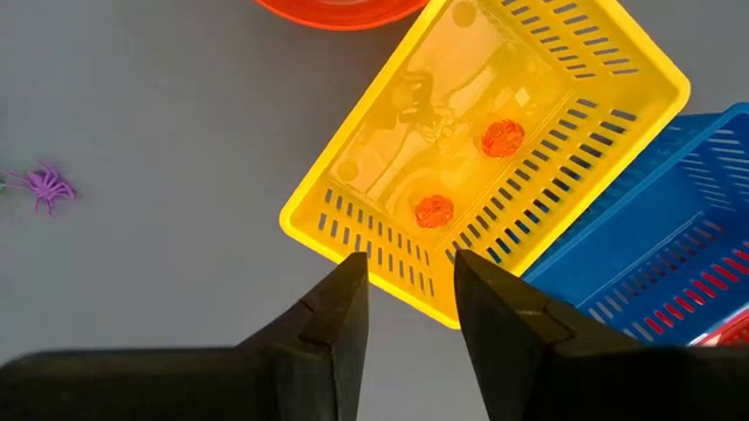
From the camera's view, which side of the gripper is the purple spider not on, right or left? right
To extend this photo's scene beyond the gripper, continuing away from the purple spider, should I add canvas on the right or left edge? right
